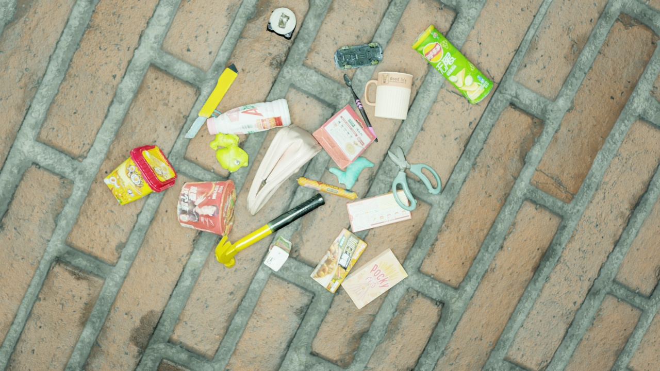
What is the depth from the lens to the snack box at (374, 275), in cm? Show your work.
Edges: (349, 296), (398, 261)
True size across the line of sight ≈ 15.8 cm
Size in the image = √((398 - 349)² + (296 - 261)²) = 60 px
Focal length ≈ 470 px
Distance from the camera = focal length · true size / size in the image = 470 · 15.8 / 60 = 123.8 cm
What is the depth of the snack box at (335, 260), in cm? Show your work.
Edges: (355, 235), (321, 285)
True size across the line of sight ≈ 15.5 cm
Size in the image = √((355 - 321)² + (285 - 235)²) = 60 px
Distance from the camera = focal length · true size / size in the image = 470 · 15.5 / 60 = 121.4 cm
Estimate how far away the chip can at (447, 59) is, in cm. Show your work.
Edges: (420, 34), (486, 96)
True size across the line of sight ≈ 22.2 cm
Size in the image = √((486 - 420)² + (96 - 34)²) = 91 px
Distance from the camera = focal length · true size / size in the image = 470 · 22.2 / 91 = 114.7 cm
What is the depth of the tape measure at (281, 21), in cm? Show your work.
Edges: (288, 8), (277, 34)
True size across the line of sight ≈ 6.9 cm
Size in the image = √((288 - 277)² + (34 - 8)²) = 28 px
Distance from the camera = focal length · true size / size in the image = 470 · 6.9 / 28 = 115.8 cm
